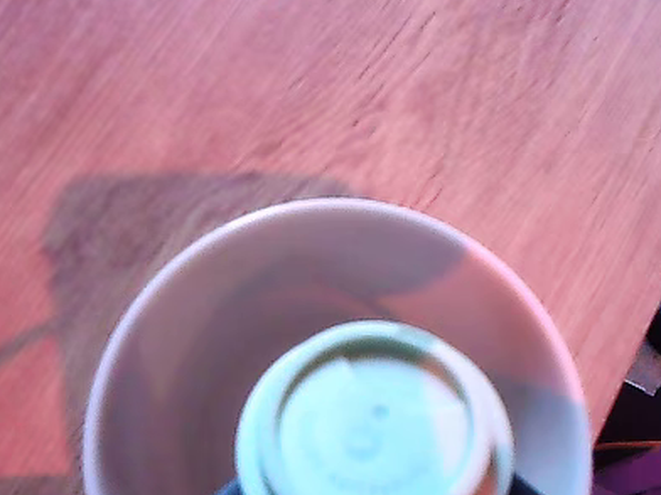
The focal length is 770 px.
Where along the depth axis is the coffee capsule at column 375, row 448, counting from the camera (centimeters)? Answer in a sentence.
The distance from the camera to the coffee capsule at column 375, row 448 is 9.5 cm.

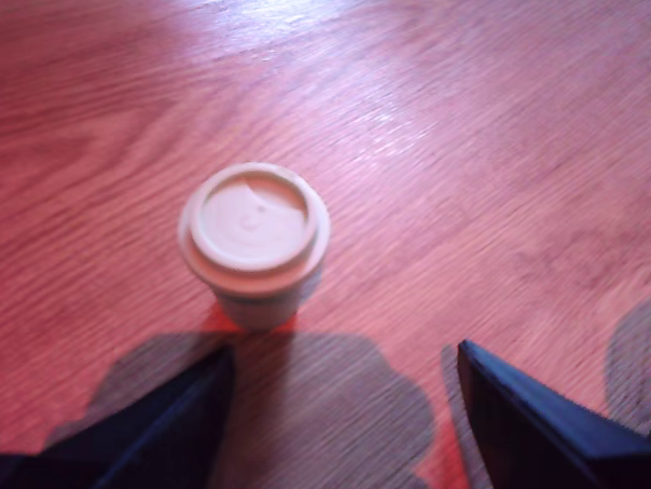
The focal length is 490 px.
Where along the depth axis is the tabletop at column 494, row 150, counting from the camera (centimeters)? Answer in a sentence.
The distance from the camera to the tabletop at column 494, row 150 is 19.5 cm.

